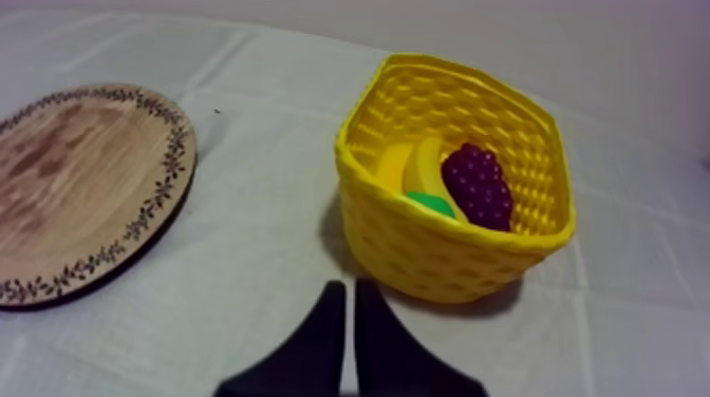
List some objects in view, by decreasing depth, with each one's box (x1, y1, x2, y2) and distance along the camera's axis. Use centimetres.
1. purple toy grapes: [442, 144, 513, 231], 37.0 cm
2. yellow toy banana: [403, 135, 468, 223], 35.9 cm
3. round wooden board: [0, 84, 195, 308], 33.0 cm
4. yellow basket: [336, 54, 576, 303], 26.2 cm

